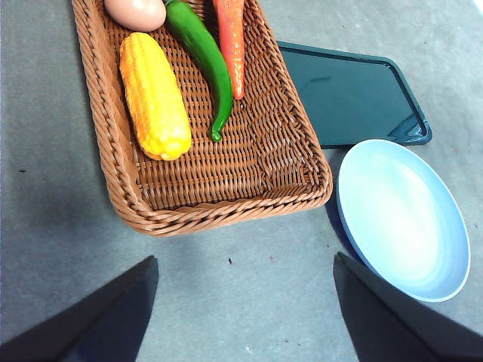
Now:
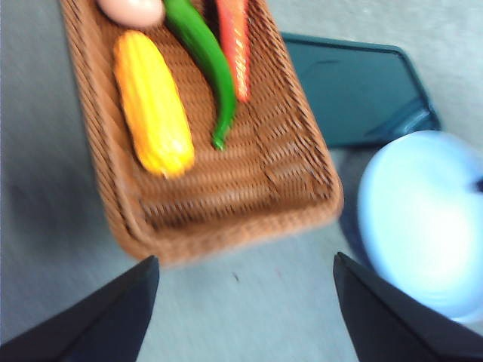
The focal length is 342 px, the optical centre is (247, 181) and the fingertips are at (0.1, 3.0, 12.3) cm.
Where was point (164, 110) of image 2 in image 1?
[166, 99]
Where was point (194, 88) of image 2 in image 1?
[194, 87]
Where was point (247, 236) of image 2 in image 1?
[243, 217]
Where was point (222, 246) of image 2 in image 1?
[218, 222]
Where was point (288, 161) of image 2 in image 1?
[281, 152]
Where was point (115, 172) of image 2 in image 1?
[118, 151]
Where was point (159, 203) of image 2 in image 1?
[158, 187]
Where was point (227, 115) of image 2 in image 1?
[225, 111]
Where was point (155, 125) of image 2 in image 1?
[157, 113]
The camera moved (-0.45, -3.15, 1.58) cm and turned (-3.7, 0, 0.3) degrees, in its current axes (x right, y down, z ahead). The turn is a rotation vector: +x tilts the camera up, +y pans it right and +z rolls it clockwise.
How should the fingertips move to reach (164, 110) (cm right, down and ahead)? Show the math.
Match in image 1: (166, 99)
Lens distortion: small
Corrected for the turn = (166, 99) rotated by (3.7, 0, -0.3) degrees = (164, 76)
Parallax in y = 76 − 110 = -34 px
Pixels from centre = 76 − 181 = -105 px
Depth = (focal length × move down − pixels from centre × move ahead) ÷ parallax = (342 × (-3.15) − (-105) × 1.58) ÷ (-34) = (-1077.3 − (-165.9)) ÷ (-34) = -911.4 ÷ (-34) = 26.8 cm
Right of the camera = (x − centre x) × depth ÷ focal length = (164 − 247) × 26.8 ÷ 342 = -6.5 cm
Down from the camera = (y − centre y) × depth ÷ focal length = (110 − 181) × 26.8 ÷ 342 = -5.6 cm
Offset = (right, down, depth) − fingertips = (-6.5, -5.6, 26.8) − (0.1, 3.0, 12.3) = (-6.6, -8.6, 14.5) cm
Between the fingers? no
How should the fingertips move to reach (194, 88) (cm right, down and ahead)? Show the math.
Match in image 1: (194, 87)
Lens distortion: small
Corrected for the turn = (194, 87) rotated by (3.7, 0, -0.3) degrees = (192, 63)
Parallax in y = 63 − 88 = -25 px
Pixels from centre = 63 − 181 = -118 px
Depth = (focal length × move down − pixels from centre × move ahead) ÷ parallax = (342 × (-3.15) − (-118) × 1.58) ÷ (-25) = (-1077.3 − (-186.44)) ÷ (-25) = -890.86 ÷ (-25) = 35.6 cm
Right of the camera = (x − centre x) × depth ÷ focal length = (194 − 247) × 35.6 ÷ 342 = -5.5 cm
Down from the camera = (y − centre y) × depth ÷ focal length = (88 − 181) × 35.6 ÷ 342 = -9.7 cm
Offset = (right, down, depth) − fingertips = (-5.5, -9.7, 35.6) − (0.1, 3.0, 12.3) = (-5.6, -12.7, 23.3) cm
Between the fingers? no
